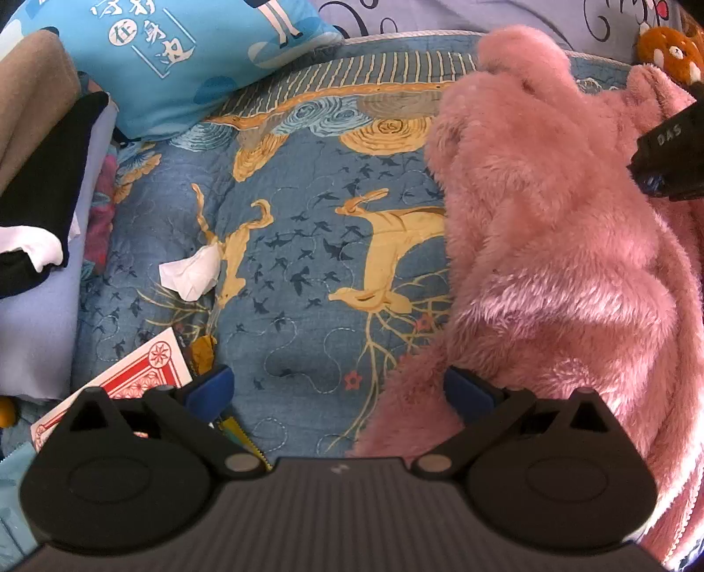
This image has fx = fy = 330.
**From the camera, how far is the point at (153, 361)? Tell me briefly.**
Along the camera's viewing axis, the point at (153, 361) is 18.0 cm out.

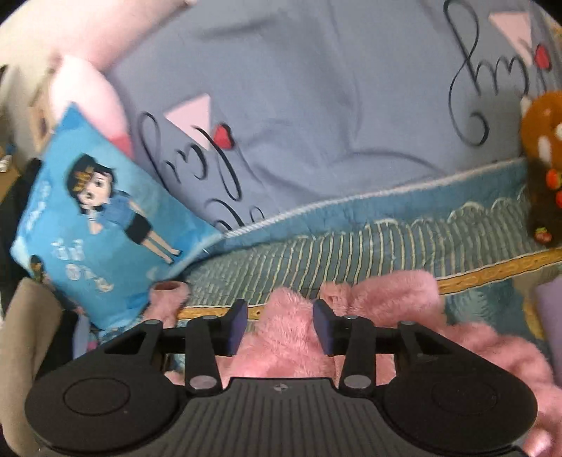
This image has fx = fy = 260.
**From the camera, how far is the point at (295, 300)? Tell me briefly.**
Along the camera's viewing axis, the point at (295, 300) is 29.8 cm out.

